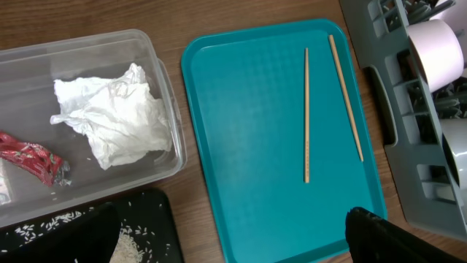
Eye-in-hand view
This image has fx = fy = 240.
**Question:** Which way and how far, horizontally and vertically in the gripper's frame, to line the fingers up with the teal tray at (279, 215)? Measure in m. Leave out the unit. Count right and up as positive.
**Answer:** +0.079, -0.237

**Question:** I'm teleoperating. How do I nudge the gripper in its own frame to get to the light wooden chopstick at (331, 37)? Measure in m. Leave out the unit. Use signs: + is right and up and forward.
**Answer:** +0.182, +0.037, +0.404

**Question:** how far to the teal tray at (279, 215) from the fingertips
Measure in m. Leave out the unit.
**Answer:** 0.341

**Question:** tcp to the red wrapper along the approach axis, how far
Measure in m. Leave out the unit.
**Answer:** 0.204

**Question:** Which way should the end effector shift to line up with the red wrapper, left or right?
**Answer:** left

